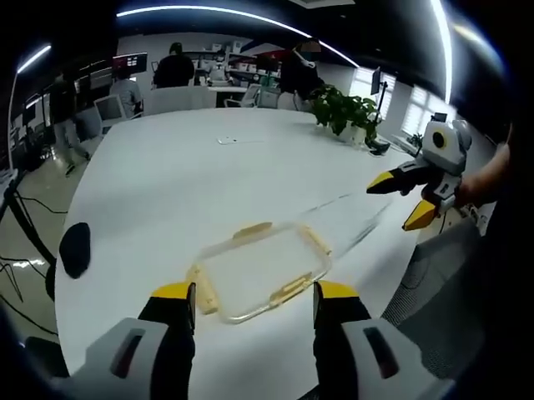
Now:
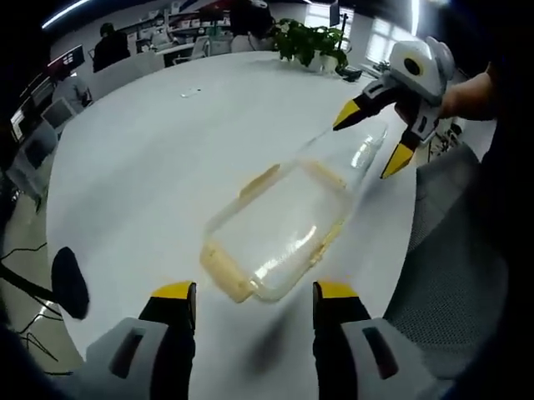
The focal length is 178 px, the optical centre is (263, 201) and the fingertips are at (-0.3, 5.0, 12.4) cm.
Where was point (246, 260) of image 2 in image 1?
[220, 285]
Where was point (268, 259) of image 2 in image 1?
[238, 290]
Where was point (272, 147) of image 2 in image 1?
[277, 207]
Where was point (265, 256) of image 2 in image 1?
[237, 287]
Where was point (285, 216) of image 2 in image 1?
[266, 263]
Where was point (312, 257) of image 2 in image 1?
[273, 299]
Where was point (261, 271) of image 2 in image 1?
[229, 297]
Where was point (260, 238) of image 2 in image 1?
[238, 273]
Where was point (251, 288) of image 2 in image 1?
[216, 306]
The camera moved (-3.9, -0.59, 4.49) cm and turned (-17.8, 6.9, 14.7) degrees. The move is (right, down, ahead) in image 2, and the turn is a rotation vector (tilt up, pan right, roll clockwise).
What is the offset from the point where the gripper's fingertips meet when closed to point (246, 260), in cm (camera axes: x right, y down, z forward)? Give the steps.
Same point in image 1: (220, 285)
Lens distortion: small
Without the rotation = (220, 285) rotated by (17.8, -6.9, -14.7) degrees = (217, 236)
Shift in x = 217 - 246 = -29 px
Pixels from centre = 217 - 263 = -46 px
Depth = (focal length * move right - pixels from centre * move ahead) / shift = (178 * (-3.9) - (-46) * 4.49) / (-29) = (-694.2 - (-206.54)) / (-29) = -487.66 / (-29) = 16.8 cm
Right of the camera ≈ -1.7 cm
Down from the camera ≈ 5.9 cm
From the fingertips = (right, down, depth) - fingertips = (-1.7, 5.9, 16.8) - (-0.3, 5.0, 12.4) = (-1.4, 0.9, 4.4) cm
Between the fingers? no
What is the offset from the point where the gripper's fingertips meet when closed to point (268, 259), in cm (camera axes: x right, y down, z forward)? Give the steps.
Same point in image 1: (238, 290)
Lens distortion: small
Without the rotation = (238, 290) rotated by (17.8, -6.9, -14.7) degrees = (234, 235)
Shift in x = 234 - 268 = -34 px
Pixels from centre = 234 - 263 = -29 px
Depth = (focal length * move right - pixels from centre * move ahead) / shift = (178 * (-3.9) - (-29) * 4.49) / (-34) = (-694.2 - (-130.21)) / (-34) = -563.99 / (-34) = 16.6 cm
Right of the camera ≈ 0.5 cm
Down from the camera ≈ 5.7 cm
From the fingertips = (right, down, depth) - fingertips = (0.5, 5.7, 16.6) - (-0.3, 5.0, 12.4) = (0.8, 0.7, 4.2) cm
Between the fingers? no
